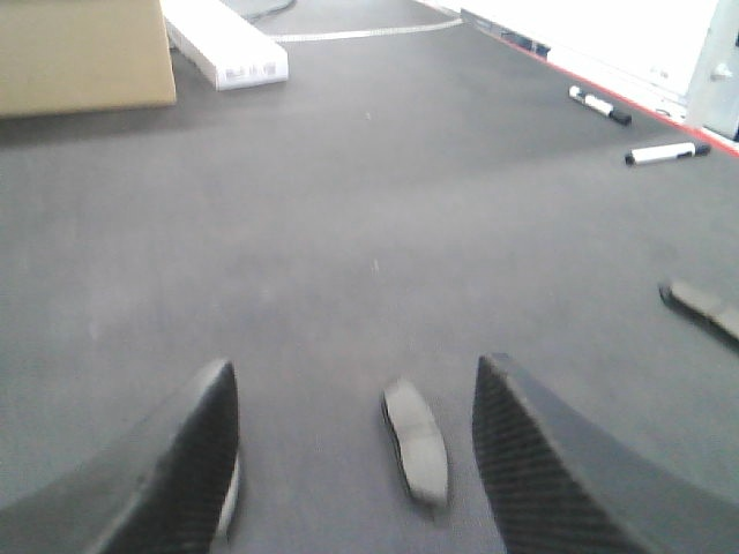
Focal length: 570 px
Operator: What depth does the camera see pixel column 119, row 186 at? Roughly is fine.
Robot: Pixel column 119, row 186 lies at roughly 74 cm from the camera.
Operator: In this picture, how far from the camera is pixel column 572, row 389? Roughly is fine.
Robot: The estimated depth of pixel column 572, row 389 from the camera is 48 cm.
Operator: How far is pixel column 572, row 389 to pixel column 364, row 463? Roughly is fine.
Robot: A straight line from pixel column 572, row 389 to pixel column 364, row 463 would be 19 cm long.
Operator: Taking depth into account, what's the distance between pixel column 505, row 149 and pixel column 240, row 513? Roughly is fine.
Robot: The Euclidean distance from pixel column 505, row 149 to pixel column 240, row 513 measures 66 cm.
